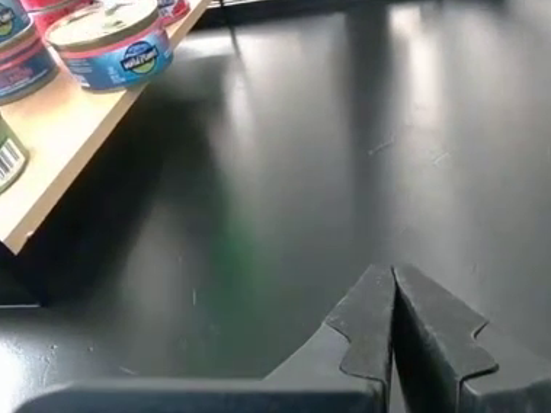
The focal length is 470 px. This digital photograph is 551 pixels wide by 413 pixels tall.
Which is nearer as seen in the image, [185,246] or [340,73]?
[185,246]

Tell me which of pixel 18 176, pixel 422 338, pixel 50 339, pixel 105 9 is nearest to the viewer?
pixel 422 338

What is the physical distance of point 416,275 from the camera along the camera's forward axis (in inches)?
3.70

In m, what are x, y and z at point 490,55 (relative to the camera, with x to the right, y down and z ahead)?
(0.177, -0.125, 0.366)

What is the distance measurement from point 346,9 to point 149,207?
31.9 centimetres

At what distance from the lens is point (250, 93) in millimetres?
423

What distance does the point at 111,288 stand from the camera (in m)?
0.289

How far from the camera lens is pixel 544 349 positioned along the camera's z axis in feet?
0.607

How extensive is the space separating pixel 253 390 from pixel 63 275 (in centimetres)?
30.4

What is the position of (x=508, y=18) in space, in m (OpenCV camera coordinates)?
(0.215, -0.175, 0.407)

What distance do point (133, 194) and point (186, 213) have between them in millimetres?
55

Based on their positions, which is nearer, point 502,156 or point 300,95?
point 502,156

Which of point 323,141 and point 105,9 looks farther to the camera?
point 105,9

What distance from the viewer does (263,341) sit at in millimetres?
232

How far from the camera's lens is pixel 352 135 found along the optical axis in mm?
337

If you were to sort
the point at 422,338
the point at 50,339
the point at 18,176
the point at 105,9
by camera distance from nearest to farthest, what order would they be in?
the point at 422,338 < the point at 50,339 < the point at 18,176 < the point at 105,9

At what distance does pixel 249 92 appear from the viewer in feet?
1.396

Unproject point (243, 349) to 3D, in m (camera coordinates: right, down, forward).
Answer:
(-0.015, 0.069, 0.232)

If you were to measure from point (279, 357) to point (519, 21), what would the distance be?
14.48 inches

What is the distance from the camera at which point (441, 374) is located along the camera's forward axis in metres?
0.065

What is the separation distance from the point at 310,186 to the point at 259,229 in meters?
0.045

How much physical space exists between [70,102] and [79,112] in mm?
23

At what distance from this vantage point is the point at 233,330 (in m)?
0.242
